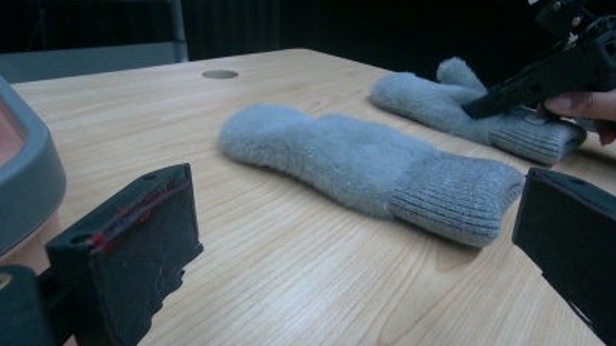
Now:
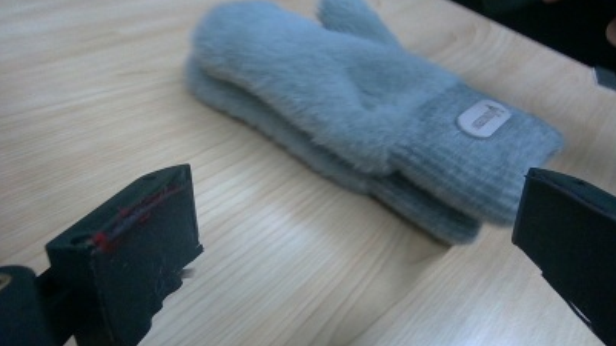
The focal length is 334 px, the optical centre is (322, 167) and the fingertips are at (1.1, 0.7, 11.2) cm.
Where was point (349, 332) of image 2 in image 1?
[395, 331]
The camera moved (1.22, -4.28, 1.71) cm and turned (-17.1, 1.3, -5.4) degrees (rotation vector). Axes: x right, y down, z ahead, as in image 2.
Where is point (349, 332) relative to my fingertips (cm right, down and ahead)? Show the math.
Same point in image 1: (395, 331)
Lens distortion: small
With the camera's turn undone = (395, 331) rotated by (17.1, -1.3, 5.4) degrees = (371, 225)
Disparity in y = 225 - 332 = -107 px
Pixels from centre = 225 - 167 = 58 px
Depth = (focal length × move down - pixels from centre × move ahead) / disparity = (334 × (-4.28) - 58 × 1.71) / (-107) = (-1429.52 - 99.18) / (-107) = -1528.7 / (-107) = 14.3 cm
Right of the camera = (x - centre x) × depth / focal length = (349 - 322) × 14.3 / 334 = 1.2 cm
Down from the camera = (y - centre y) × depth / focal length = (332 - 167) × 14.3 / 334 = 7.1 cm
Offset = (right, down, depth) - fingertips = (1.2, 7.1, 14.3) - (1.1, 0.7, 11.2) = (0.1, 6.4, 3.1) cm
Between the fingers? no
